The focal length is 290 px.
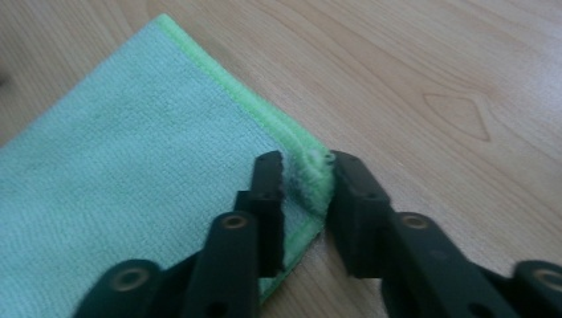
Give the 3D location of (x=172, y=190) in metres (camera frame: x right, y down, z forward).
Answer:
(-0.036, 0.011, 0.096)

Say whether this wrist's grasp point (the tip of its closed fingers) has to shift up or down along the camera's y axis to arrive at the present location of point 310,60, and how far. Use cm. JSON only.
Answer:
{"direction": "up", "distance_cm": 5.3}

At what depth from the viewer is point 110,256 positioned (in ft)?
0.29

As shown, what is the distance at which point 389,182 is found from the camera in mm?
112

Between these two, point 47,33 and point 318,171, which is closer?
point 318,171

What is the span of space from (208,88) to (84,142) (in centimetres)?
5.3

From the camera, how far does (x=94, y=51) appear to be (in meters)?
0.15

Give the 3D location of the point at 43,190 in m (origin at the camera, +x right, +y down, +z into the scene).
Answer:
(-0.084, 0.011, 0.101)

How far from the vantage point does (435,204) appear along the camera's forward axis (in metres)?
0.11

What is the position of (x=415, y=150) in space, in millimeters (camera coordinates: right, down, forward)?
(54, -3, 116)

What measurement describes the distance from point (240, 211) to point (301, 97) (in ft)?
0.24

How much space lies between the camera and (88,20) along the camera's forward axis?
0.16 metres

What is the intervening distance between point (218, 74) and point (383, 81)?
73 millimetres

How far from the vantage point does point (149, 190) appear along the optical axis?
0.318 ft

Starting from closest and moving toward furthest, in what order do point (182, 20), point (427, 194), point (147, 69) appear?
1. point (427, 194)
2. point (147, 69)
3. point (182, 20)

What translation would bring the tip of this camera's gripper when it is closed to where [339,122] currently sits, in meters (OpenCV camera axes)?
(0.017, -0.022, 0.011)

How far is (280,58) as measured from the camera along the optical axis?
139 millimetres

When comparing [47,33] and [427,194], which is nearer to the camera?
[427,194]

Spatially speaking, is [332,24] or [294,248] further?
[332,24]

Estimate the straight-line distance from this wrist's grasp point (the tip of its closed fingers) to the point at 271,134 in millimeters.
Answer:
23

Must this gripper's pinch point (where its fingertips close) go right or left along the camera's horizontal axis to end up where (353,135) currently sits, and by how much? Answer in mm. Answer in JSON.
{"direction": "right", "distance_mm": 22}

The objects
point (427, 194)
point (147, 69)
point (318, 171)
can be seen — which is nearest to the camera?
point (318, 171)

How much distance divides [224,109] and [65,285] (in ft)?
0.25

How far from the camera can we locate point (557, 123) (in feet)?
0.38

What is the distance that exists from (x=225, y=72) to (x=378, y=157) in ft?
0.24

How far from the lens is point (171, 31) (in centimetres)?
14.4

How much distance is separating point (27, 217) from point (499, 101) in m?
0.18
